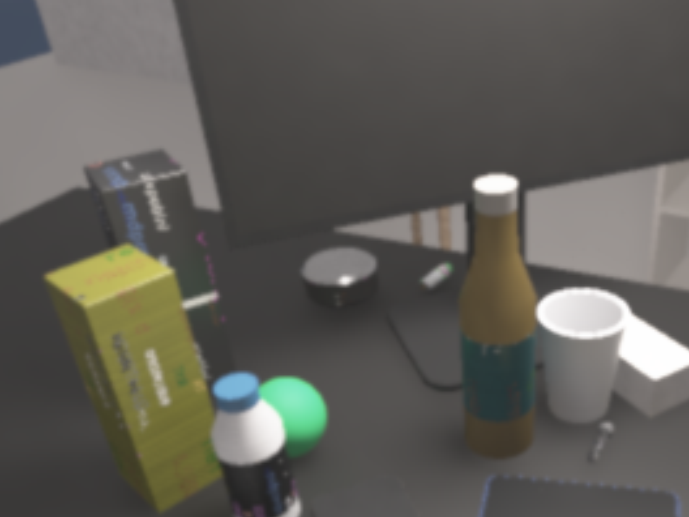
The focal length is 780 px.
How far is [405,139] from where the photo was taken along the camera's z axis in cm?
69.4

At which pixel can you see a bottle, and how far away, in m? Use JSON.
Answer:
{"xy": [254, 458], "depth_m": 0.554}

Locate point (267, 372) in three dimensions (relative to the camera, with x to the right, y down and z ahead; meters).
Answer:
(-0.076, 0.116, 0.789)

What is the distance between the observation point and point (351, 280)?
87.3 cm

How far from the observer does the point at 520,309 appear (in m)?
0.57

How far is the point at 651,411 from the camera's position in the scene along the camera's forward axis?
64.7cm

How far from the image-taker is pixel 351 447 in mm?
668

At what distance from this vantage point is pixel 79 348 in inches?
23.53

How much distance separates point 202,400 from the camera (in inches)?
24.50

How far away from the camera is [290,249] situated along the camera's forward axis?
1.04 metres
